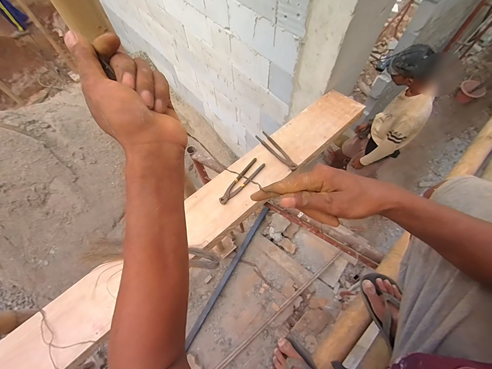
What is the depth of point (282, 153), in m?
0.90
